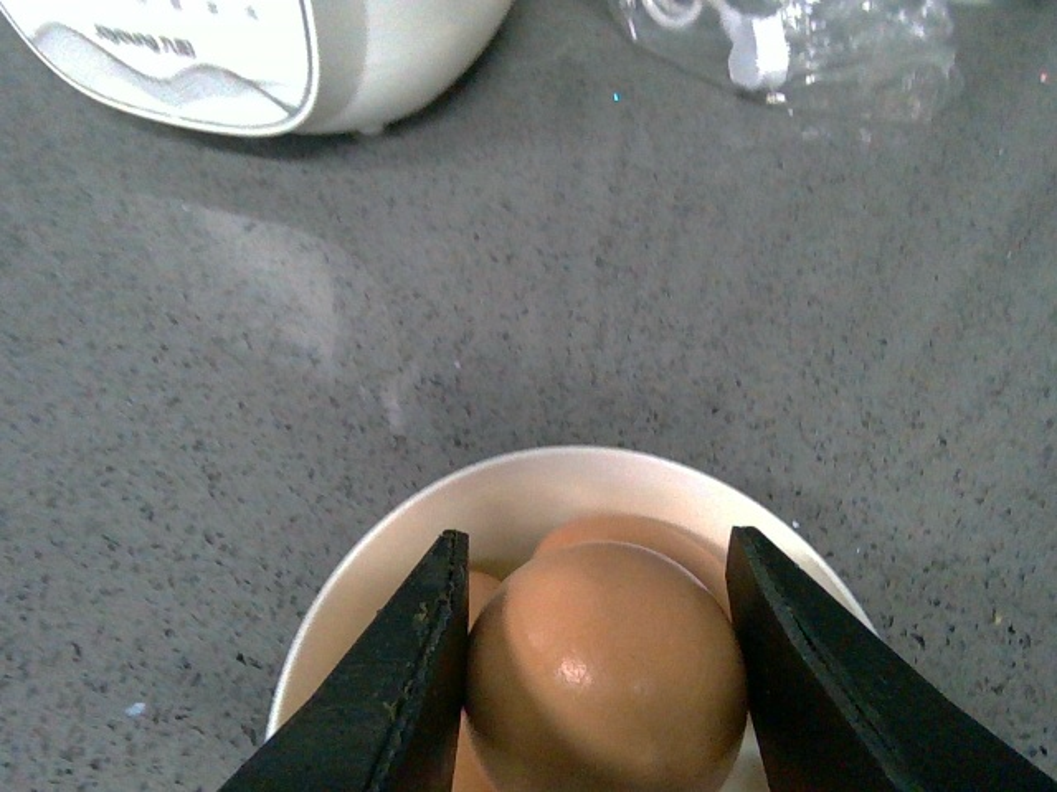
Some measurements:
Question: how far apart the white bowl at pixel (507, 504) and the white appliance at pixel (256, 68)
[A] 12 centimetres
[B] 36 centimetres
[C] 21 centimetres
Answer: [C] 21 centimetres

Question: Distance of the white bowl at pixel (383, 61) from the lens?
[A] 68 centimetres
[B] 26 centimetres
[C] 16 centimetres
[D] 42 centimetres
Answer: [B] 26 centimetres

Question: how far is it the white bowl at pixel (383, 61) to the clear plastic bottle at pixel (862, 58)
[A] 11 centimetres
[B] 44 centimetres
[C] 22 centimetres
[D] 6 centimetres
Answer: [C] 22 centimetres

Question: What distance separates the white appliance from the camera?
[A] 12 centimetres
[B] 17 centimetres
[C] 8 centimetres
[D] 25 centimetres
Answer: [D] 25 centimetres

